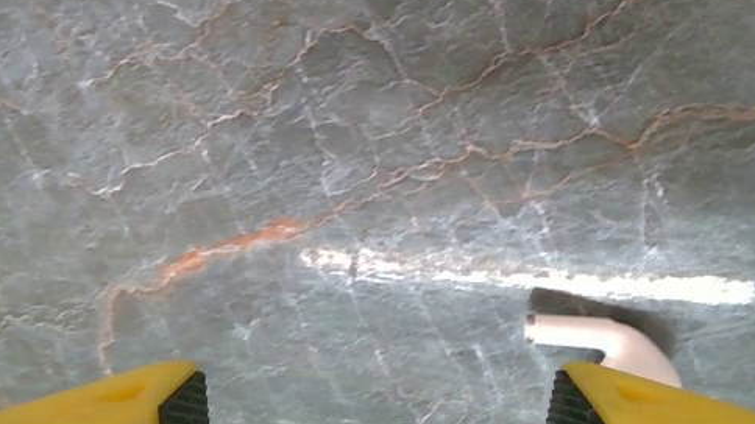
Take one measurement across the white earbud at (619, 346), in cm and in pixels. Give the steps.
Actual size ≈ 3.2 cm
Endpoints: (528, 316), (671, 363)
Apparent size = √((671 - 528)² + (363 - 316)²) = 151 px
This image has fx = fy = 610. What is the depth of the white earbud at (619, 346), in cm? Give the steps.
Depth = focal length × actual size / apparent size = 610 × 3.2 / 151 = 12.9 cm
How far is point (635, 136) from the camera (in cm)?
12.1
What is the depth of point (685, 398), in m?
0.075
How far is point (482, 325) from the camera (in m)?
0.146
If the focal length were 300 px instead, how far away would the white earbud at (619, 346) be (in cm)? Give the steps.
Depth = focal length × actual size / apparent size = 300 × 3.2 / 151 = 6.4 cm
